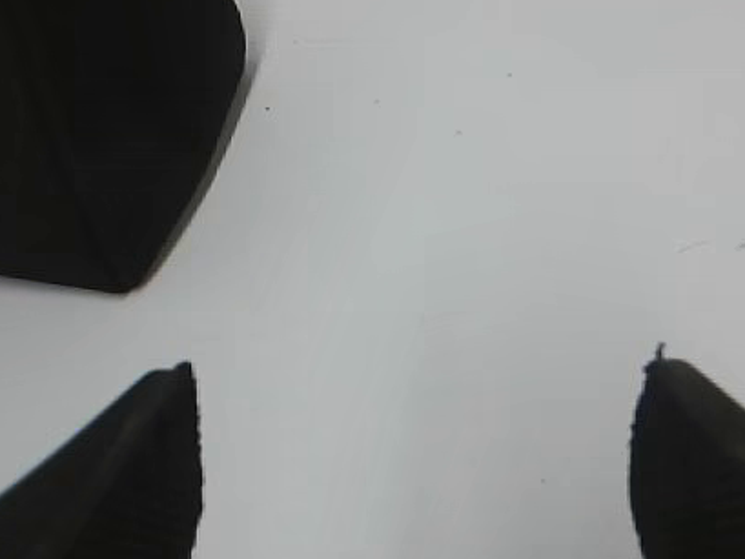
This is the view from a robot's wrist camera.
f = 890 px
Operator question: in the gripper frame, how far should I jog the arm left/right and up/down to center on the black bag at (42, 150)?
left 133 mm; down 29 mm

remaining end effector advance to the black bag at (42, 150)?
roughly 216 mm

